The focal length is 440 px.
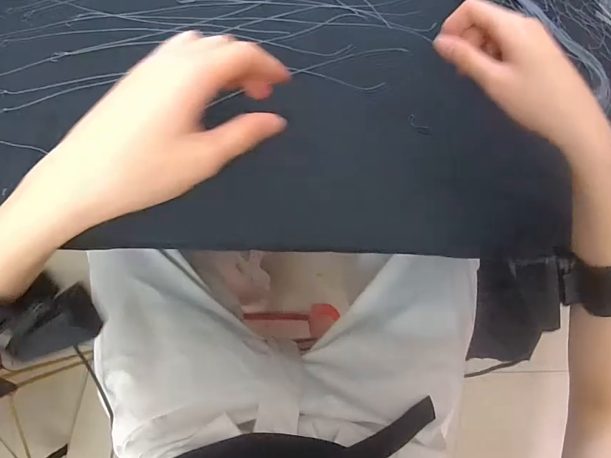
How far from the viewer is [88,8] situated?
0.303 meters

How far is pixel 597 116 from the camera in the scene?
0.712 feet

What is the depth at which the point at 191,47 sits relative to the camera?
0.198 meters

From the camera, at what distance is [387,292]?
515 mm

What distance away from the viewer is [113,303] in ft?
1.497

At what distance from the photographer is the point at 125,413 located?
41.3 centimetres

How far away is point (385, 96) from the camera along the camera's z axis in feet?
1.024
